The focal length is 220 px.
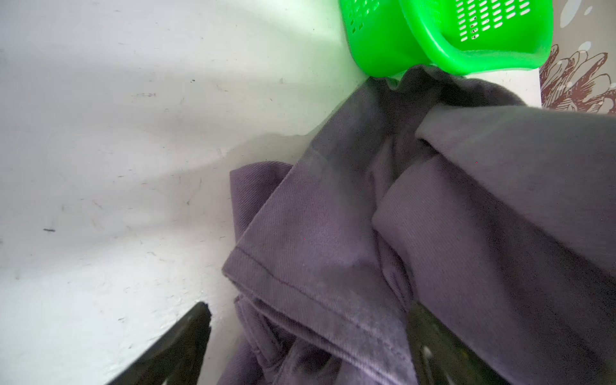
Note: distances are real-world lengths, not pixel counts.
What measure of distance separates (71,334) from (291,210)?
0.485ft

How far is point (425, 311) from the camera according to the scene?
8.4 centimetres

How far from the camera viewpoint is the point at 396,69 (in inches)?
8.25

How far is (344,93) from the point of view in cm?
23.0

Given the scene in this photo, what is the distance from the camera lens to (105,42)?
0.459ft

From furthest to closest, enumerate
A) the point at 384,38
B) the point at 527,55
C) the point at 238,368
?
the point at 527,55, the point at 384,38, the point at 238,368

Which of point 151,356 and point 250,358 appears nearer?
point 151,356

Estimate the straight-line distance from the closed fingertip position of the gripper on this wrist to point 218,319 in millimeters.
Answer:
107

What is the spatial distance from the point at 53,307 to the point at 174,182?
9.2 cm

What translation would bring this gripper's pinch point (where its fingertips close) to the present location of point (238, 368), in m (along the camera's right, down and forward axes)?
(-0.053, 0.079, 0.070)

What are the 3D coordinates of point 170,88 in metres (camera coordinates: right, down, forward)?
(-0.099, -0.067, 0.156)

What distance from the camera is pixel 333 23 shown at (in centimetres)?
22.5

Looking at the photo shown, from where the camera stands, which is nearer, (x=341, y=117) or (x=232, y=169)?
(x=232, y=169)

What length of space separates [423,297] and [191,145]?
19.5 cm

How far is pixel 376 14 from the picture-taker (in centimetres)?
18.0

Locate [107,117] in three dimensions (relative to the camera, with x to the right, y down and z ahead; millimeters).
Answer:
(-129, -43, 139)

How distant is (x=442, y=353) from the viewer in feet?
0.231

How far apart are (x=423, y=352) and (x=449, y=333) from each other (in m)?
0.015

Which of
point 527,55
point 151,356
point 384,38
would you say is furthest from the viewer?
point 527,55

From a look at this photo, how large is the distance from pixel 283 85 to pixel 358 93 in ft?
0.270

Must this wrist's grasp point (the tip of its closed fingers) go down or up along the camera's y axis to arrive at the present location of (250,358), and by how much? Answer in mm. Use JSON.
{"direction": "down", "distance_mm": 74}

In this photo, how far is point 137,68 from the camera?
14.8 centimetres

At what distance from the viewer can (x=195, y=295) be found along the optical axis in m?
0.160

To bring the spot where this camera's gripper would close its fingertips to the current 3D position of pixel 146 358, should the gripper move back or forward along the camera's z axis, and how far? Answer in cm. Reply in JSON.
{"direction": "back", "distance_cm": 3.0}

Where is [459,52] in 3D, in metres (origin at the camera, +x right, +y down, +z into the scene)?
(0.112, -0.094, 0.158)

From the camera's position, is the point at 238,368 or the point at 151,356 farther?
the point at 238,368

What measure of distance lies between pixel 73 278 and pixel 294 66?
21.6 centimetres
